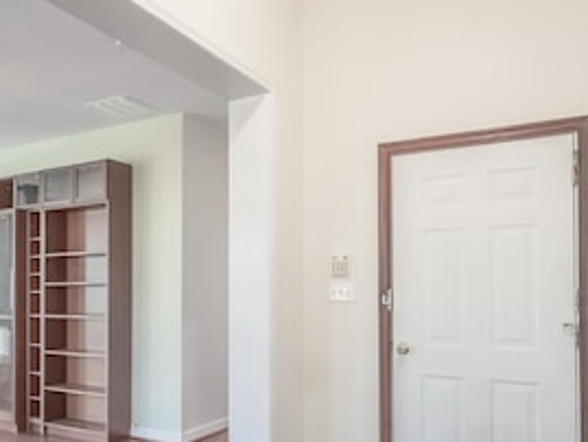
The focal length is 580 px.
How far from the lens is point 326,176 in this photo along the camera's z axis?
3.48 metres

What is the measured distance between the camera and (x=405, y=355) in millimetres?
3165

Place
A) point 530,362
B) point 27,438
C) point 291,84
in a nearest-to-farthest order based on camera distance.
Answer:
point 530,362 → point 291,84 → point 27,438

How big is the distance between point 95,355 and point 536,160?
3.73 metres

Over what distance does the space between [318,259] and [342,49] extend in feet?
4.03

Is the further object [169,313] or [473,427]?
[169,313]

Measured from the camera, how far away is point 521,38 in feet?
10.2

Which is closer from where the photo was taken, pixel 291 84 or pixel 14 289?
pixel 291 84

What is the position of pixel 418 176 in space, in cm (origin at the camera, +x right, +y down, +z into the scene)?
(65, -22, 324)

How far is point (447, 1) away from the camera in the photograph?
3305mm

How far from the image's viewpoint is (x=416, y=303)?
3.17m

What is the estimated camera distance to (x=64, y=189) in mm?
5093

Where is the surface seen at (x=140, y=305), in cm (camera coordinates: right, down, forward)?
(-139, 77, 501)

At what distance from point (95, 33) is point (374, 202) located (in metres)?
1.91

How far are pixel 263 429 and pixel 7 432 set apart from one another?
3.16 meters

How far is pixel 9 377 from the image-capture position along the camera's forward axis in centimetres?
505

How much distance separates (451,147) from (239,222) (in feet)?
3.90

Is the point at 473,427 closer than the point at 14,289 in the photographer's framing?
Yes

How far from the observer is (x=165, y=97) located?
4.56 metres

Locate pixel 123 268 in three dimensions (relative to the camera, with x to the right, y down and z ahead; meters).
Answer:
(-1.52, 0.43, 4.94)

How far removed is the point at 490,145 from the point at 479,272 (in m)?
0.65

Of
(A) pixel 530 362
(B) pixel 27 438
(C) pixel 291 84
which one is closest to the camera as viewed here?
(A) pixel 530 362

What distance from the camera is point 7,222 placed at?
5320 mm
